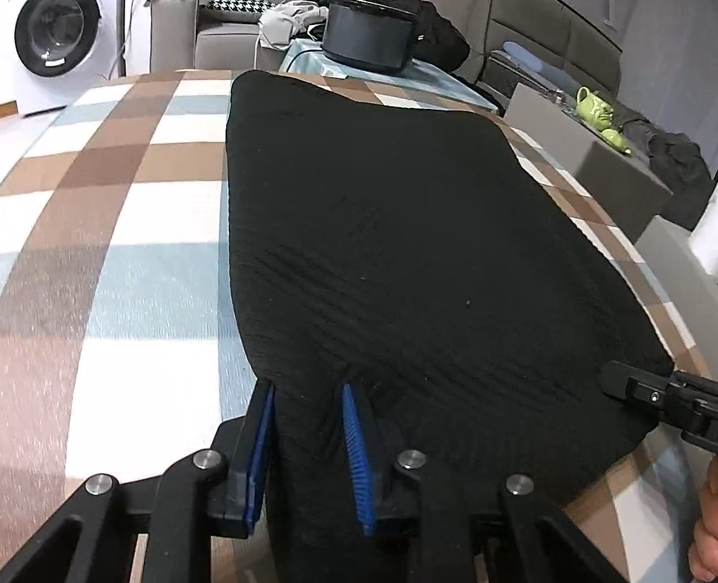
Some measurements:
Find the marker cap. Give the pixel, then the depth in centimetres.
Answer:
Marker cap not found.
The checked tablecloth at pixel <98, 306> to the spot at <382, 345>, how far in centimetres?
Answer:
15.7
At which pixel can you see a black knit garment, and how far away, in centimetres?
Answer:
<413, 259>, 22.3 cm
